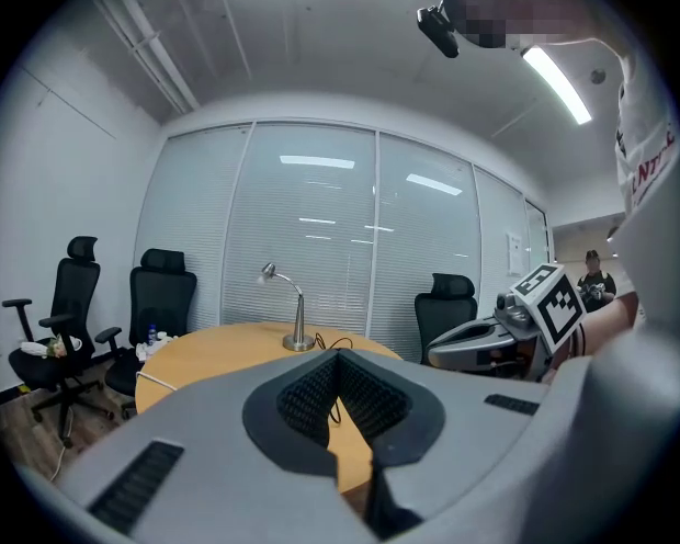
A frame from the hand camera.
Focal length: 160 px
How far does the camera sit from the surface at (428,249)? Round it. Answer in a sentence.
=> Looking through the camera, the surface at (428,249) is about 48 in away.
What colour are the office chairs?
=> The office chairs are black.
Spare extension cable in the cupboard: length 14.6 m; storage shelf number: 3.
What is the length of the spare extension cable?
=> The spare extension cable is 14.6 m long.
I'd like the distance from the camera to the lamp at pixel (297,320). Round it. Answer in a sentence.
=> The depth of the lamp at pixel (297,320) is 29 in.
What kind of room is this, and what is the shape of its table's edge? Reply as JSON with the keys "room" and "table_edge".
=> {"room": "office or meeting room", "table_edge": "curved"}
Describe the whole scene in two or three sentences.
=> A wide-angle view over a grey gripper shows an office-like room with a wooden-topped table, a metal desk lamp and several black chairs. Glass panels with blinds line the far wall, and some items rest on the chairs at the left. On the right, there is another gripper with black-and-white markers, and a person in dark clothes stands in the background.
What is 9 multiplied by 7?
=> Sixty-three (63)
